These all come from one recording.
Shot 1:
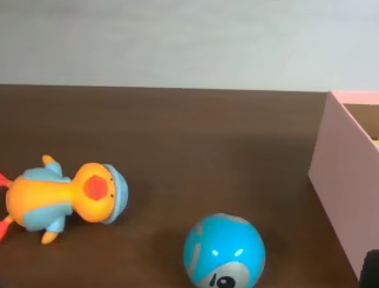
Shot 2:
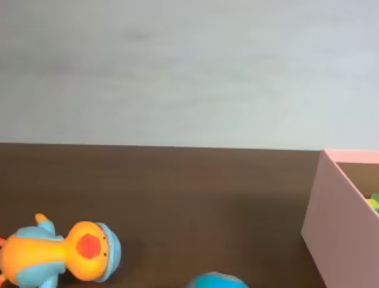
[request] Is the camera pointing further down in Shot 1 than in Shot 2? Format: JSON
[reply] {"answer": "yes"}
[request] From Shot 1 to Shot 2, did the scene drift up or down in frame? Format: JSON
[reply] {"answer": "down"}
